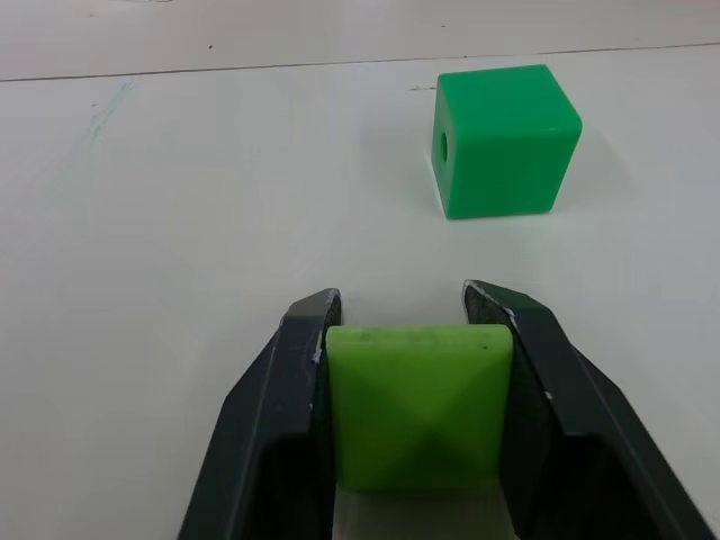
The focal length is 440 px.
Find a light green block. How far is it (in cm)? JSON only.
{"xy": [419, 402], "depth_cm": 6.9}
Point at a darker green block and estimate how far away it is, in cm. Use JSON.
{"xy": [503, 140], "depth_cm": 10.5}
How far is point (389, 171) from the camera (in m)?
0.139
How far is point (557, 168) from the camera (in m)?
0.112
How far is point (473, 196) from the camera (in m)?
0.118
